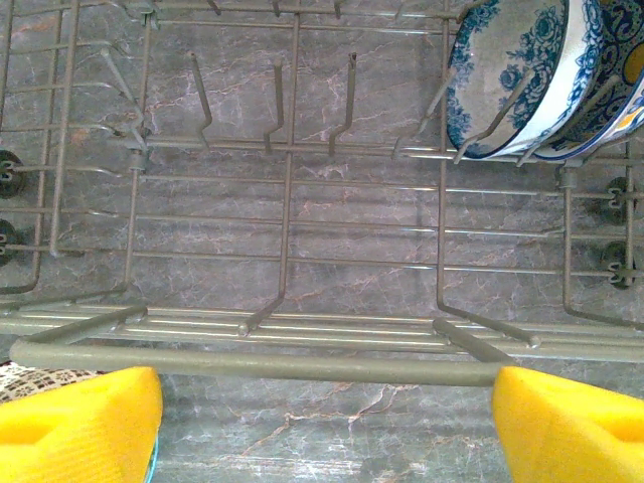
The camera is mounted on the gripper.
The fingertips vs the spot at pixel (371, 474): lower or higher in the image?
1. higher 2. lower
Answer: 1.
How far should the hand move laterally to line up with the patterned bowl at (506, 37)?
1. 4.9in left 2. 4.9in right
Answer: 2.
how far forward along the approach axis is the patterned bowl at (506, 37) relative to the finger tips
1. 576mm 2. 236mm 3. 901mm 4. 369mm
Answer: 2.
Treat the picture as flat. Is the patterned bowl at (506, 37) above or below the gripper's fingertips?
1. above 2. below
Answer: 1.
